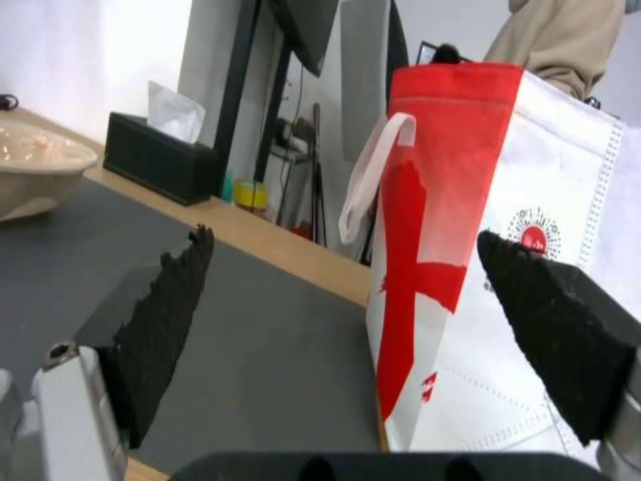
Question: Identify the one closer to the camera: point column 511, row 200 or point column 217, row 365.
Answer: point column 511, row 200

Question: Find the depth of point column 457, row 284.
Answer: ~28.0 cm

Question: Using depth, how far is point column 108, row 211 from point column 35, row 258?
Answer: ~16.3 cm

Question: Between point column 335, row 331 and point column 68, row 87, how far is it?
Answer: ~88.2 cm

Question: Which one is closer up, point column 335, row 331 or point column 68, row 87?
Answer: point column 335, row 331

